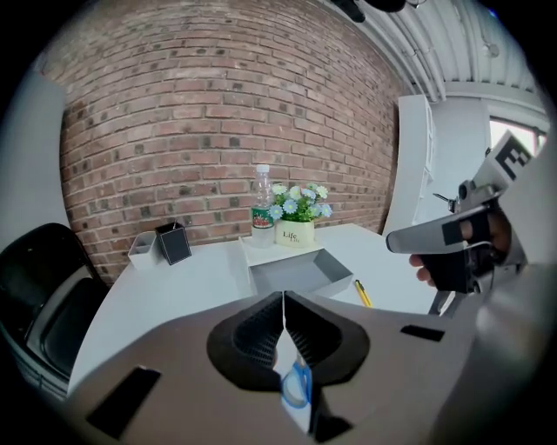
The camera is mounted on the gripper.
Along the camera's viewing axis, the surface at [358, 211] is 35.4 inches out.
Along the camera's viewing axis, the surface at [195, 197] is 17.6 inches out.
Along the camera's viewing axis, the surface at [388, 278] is 13.4 inches out.
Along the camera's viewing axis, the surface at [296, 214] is 13.6 inches out.
